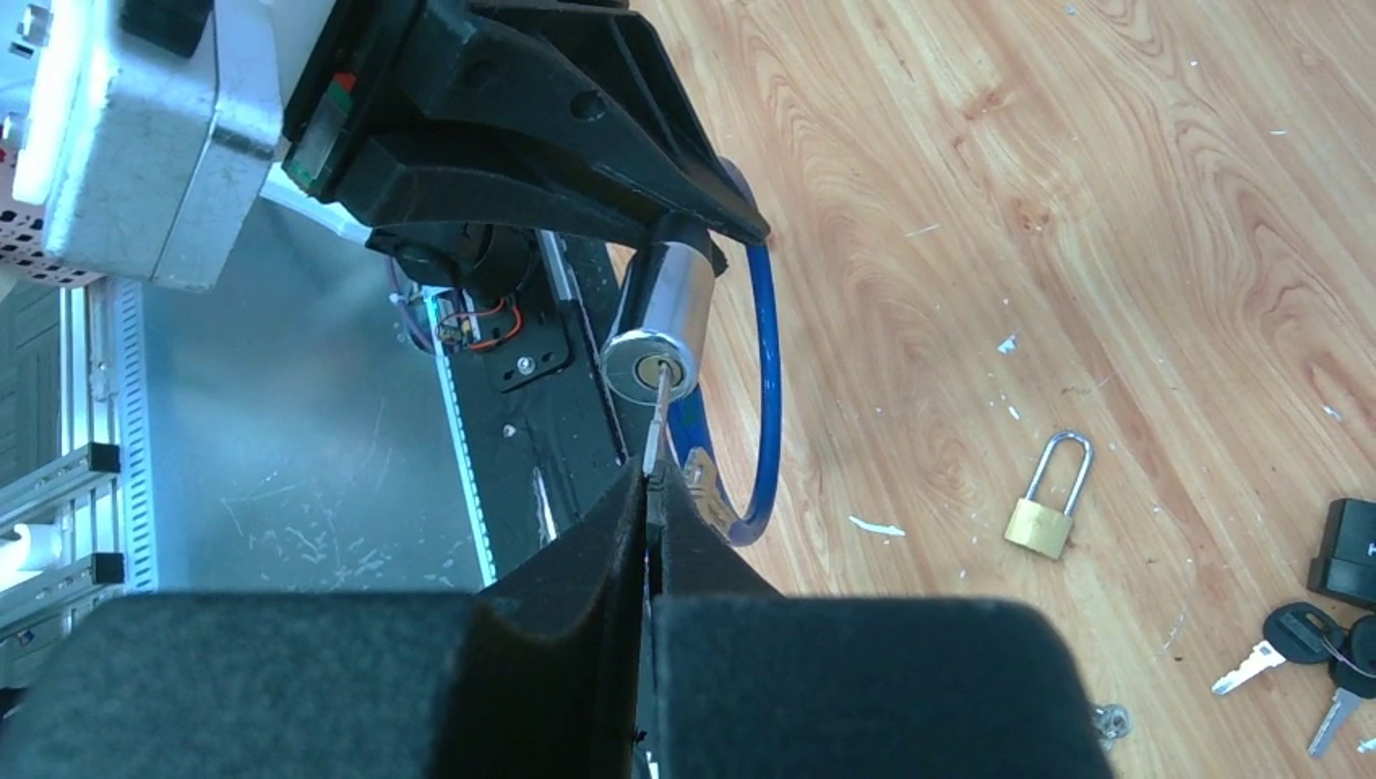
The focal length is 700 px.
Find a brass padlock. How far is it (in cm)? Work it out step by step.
Position in the image: (1039, 526)
Opposite edges: (1030, 549), (1077, 432)
Apparent span = sqrt((1077 - 1030)^2 + (549 - 432)^2) = 126 px
Real span: about 7.4 cm
Distance = focal length * real span / apparent span = 700 * 7.4 / 126 = 41.1 cm
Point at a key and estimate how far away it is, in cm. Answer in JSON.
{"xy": [1297, 628], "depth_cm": 34.2}
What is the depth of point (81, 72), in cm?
9.5
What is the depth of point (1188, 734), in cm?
35.4
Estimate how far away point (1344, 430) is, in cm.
36.0
